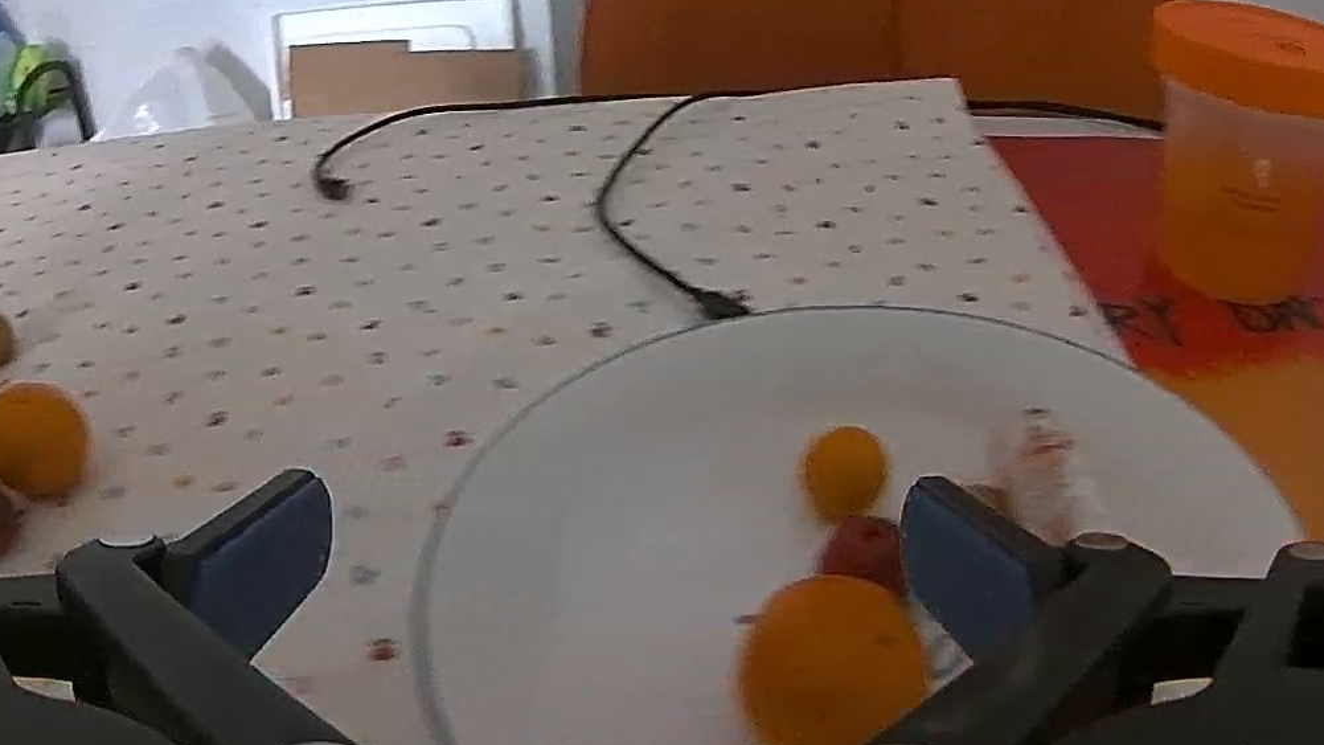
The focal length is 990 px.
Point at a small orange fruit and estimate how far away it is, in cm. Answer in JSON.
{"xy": [844, 470], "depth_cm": 23.7}
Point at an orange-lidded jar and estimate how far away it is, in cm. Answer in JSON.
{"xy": [1251, 156], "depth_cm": 31.5}
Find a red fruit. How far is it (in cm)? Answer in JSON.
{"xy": [864, 549], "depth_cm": 21.8}
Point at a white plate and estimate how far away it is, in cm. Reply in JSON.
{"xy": [650, 434], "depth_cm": 26.1}
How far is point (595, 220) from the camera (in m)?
0.430
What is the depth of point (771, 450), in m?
0.265
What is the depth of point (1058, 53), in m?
0.674
